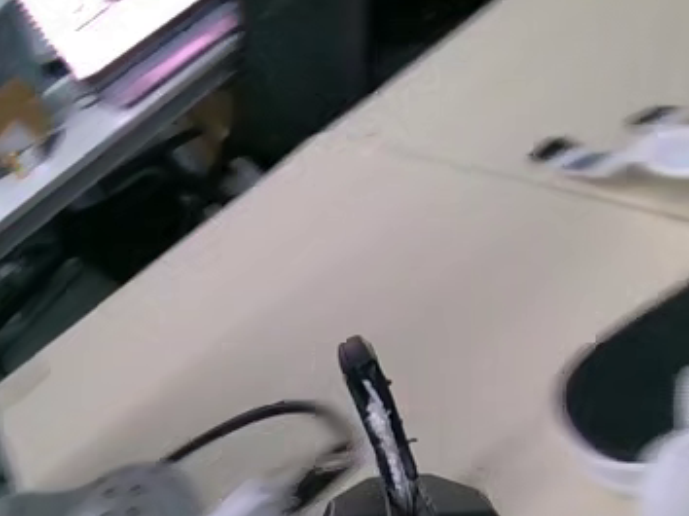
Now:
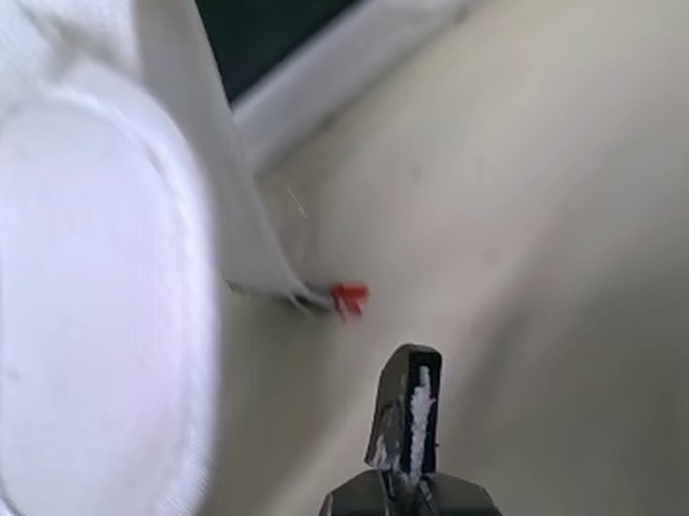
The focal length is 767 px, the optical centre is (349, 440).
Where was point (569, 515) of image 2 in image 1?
out of view
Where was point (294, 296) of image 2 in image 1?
out of view
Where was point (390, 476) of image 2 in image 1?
on the gripper
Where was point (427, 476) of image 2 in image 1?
on the gripper
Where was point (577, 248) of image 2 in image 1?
out of view
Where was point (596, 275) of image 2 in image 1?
out of view
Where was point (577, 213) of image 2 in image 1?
out of view
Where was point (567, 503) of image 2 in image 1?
out of view
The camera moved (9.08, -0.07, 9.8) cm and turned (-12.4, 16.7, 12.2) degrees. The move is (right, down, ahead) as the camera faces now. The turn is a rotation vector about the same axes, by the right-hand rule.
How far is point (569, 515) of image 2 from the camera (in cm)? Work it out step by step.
In image 1: out of view, so can't triangulate
Estimated depth: about 13.9 cm
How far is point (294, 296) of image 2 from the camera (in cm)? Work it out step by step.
In image 1: out of view, so can't triangulate
Estimated depth: about 18.1 cm
